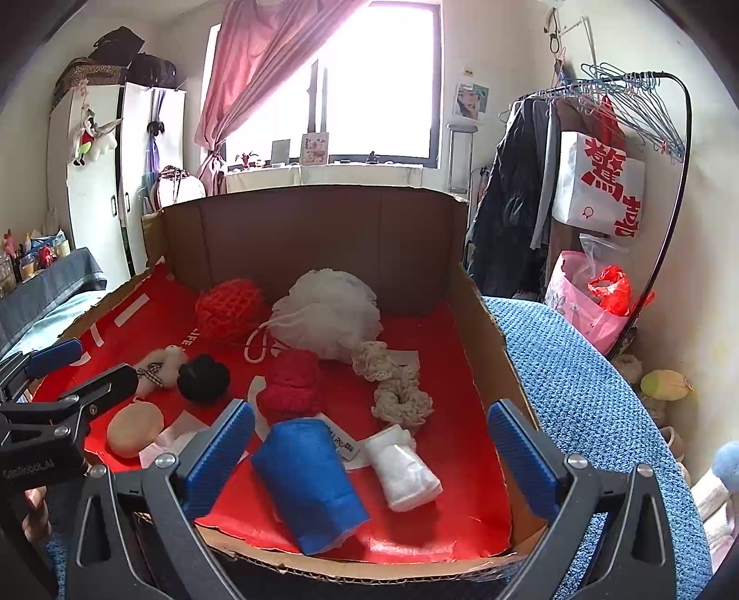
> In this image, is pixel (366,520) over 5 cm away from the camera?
yes
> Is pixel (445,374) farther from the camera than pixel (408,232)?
no
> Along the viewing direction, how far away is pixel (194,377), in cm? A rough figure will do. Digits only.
17
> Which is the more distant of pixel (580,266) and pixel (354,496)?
pixel (580,266)
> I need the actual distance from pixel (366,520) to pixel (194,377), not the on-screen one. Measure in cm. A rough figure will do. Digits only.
15
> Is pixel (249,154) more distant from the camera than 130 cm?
yes
